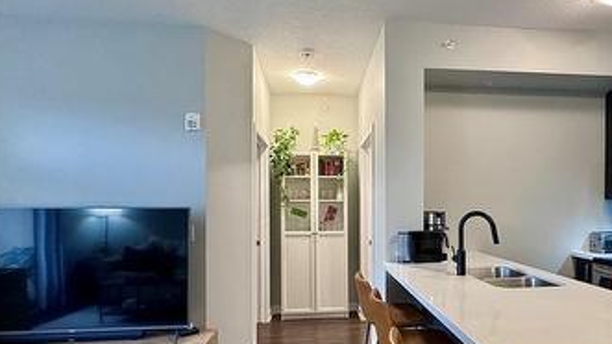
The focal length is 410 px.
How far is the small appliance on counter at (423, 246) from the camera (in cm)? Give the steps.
Edges: (394, 247), (445, 245)
Physical span ~ 34.7 cm
Span in pixels = sqrt((445 - 394)**2 + (247 - 245)**2) = 51 px
Distance = focal length * physical span / span in pixels = 410 * 34.7 / 51 = 279.0 cm
